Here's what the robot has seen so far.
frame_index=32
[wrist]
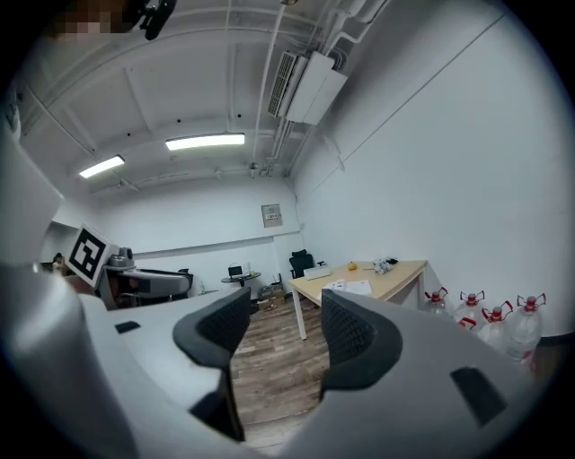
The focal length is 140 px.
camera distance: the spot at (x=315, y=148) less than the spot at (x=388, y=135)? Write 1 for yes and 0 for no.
0
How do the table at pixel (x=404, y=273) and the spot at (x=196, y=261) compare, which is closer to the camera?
Out of the table at pixel (x=404, y=273) and the spot at (x=196, y=261), closest to the camera is the table at pixel (x=404, y=273).
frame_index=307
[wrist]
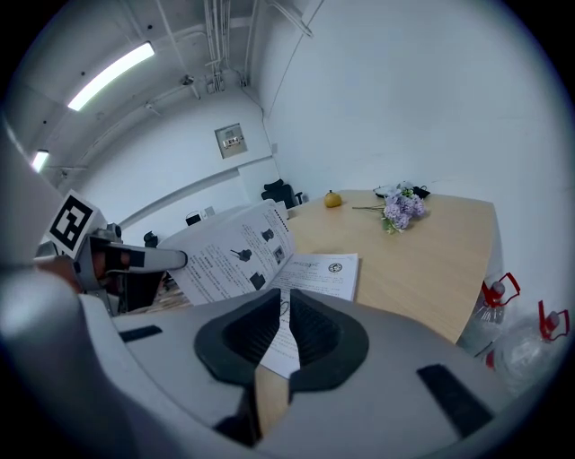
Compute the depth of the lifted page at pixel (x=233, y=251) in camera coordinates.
From the viewpoint of this photo, the lifted page at pixel (x=233, y=251) is 23 cm away.
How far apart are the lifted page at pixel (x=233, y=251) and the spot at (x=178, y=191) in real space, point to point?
The distance separating the lifted page at pixel (x=233, y=251) and the spot at (x=178, y=191) is roughly 267 cm.
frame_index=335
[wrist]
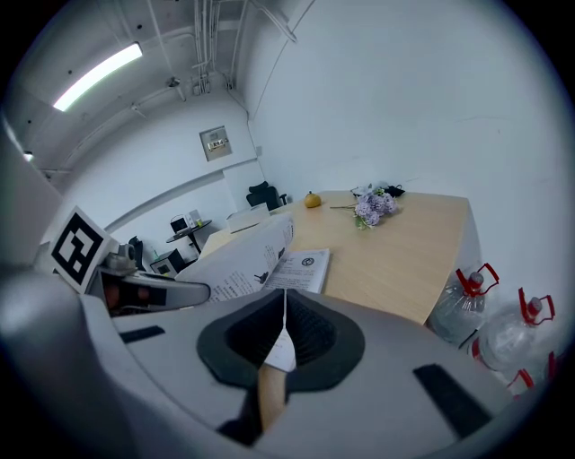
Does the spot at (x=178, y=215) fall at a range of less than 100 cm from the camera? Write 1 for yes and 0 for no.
0
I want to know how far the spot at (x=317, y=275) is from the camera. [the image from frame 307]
The camera is separated from the spot at (x=317, y=275) by 26 cm.
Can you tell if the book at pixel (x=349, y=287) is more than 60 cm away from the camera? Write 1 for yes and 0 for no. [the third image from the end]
1
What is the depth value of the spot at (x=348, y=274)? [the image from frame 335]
The range from the camera to the spot at (x=348, y=274) is 24 cm.
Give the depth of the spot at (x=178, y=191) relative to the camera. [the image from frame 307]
Measured from the camera, the spot at (x=178, y=191) is 204 cm away.
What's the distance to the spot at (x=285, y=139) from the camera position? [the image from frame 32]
The z-distance from the camera to the spot at (x=285, y=139) is 234 cm.
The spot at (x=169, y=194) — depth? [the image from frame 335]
The camera is separated from the spot at (x=169, y=194) by 194 cm.
